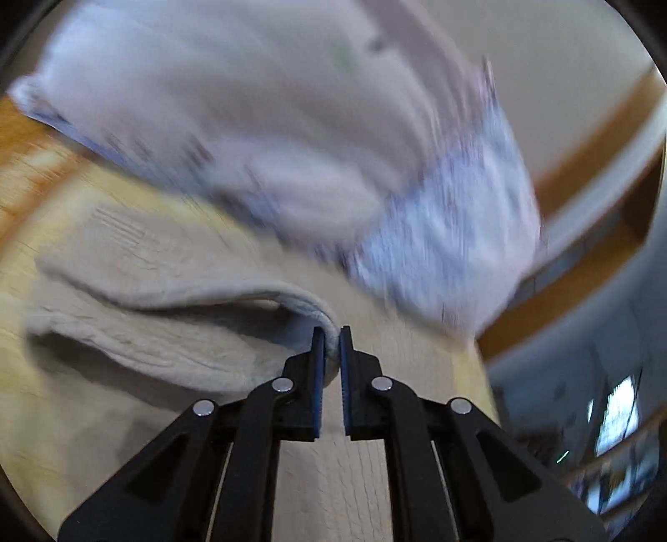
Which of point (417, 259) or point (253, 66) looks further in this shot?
point (417, 259)

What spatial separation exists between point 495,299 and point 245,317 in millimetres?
451

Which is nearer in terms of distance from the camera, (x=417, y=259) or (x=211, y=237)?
(x=211, y=237)

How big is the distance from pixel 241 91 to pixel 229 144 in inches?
2.06

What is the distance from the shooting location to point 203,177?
209mm

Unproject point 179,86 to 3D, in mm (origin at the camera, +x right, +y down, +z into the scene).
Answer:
(-121, -147, 135)

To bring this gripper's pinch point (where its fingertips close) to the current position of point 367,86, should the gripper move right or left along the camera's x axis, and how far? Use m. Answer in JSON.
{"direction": "right", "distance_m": 0.032}

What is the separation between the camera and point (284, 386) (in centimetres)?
7.5

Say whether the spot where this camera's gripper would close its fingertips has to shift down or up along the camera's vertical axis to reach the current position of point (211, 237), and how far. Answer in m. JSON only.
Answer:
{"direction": "up", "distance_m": 0.068}

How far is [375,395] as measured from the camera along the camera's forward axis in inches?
2.89

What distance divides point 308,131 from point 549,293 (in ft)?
5.952

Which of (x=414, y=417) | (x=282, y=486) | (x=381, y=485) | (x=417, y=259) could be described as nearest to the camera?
(x=414, y=417)

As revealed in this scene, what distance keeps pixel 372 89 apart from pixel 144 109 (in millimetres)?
204

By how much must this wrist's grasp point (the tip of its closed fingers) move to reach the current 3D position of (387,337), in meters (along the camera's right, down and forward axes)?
(0.076, 0.056, 0.209)

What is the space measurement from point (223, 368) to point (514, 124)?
1.839 ft

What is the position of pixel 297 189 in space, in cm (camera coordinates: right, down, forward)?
(-3.5, -8.3, 24.5)

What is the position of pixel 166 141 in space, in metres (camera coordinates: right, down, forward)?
(-0.144, -0.114, 0.168)

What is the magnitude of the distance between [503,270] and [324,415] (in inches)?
15.51

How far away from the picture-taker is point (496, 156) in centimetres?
31.9

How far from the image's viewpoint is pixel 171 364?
0.133m

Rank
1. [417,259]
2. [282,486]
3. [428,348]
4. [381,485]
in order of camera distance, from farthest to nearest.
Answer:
[428,348], [417,259], [381,485], [282,486]

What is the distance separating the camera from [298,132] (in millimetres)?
210

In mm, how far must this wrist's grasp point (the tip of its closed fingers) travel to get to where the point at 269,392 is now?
61

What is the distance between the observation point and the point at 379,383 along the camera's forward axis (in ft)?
0.253

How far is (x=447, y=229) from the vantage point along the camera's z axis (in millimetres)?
336

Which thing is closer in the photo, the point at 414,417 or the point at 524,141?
the point at 414,417

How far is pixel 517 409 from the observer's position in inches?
101.14
